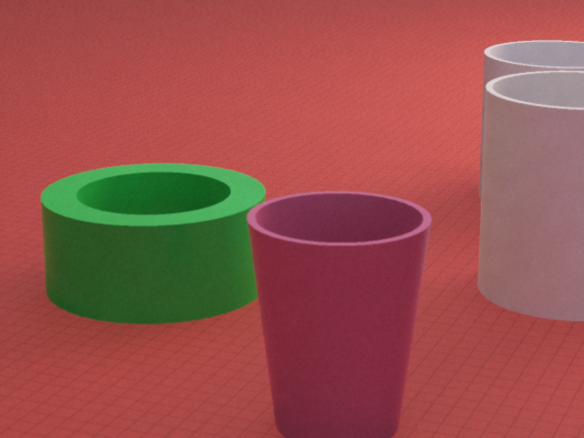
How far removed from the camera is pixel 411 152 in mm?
959

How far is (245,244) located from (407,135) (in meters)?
0.358

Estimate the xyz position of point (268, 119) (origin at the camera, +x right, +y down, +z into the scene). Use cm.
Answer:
(-1.7, -7.4, 105.2)

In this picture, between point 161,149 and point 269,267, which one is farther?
point 161,149

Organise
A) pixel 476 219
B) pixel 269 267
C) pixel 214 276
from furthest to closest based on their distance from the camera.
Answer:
1. pixel 476 219
2. pixel 214 276
3. pixel 269 267

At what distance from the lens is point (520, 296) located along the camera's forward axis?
0.667m

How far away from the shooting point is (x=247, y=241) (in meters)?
0.672

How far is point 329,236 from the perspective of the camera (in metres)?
0.563

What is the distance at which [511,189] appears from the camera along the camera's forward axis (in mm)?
658

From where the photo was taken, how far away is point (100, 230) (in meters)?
0.647

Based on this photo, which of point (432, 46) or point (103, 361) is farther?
point (432, 46)

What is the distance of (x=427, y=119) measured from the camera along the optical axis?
1.054 metres

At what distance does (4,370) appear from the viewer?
1.987 feet

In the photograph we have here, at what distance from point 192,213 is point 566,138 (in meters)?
0.175

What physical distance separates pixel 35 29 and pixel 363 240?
94.4cm

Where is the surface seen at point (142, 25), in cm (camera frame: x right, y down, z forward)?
(-15.5, -20.1, 146.3)

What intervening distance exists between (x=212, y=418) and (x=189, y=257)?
0.111 metres
